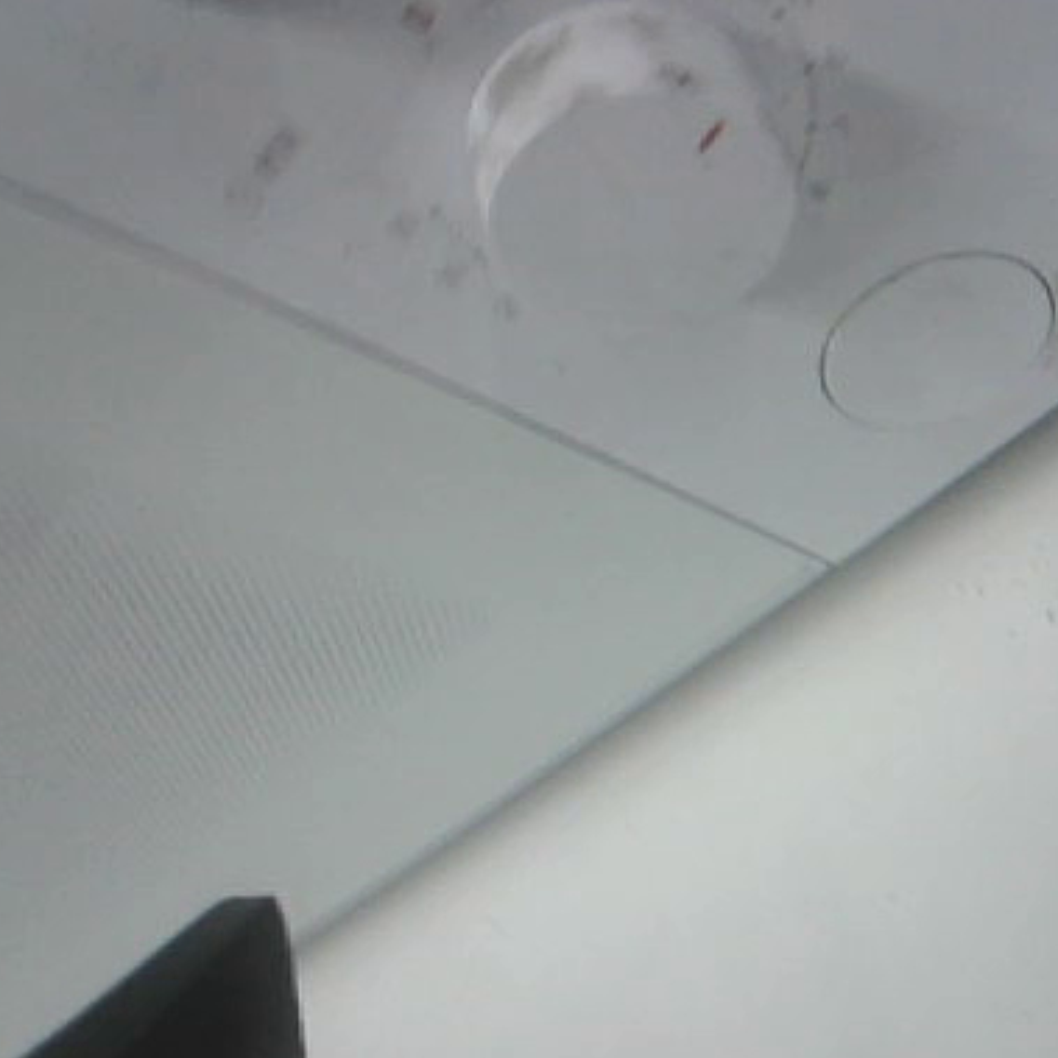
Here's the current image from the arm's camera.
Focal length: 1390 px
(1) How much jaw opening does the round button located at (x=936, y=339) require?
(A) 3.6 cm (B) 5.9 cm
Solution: A
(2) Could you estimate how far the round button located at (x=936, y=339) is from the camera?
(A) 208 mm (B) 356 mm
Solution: A
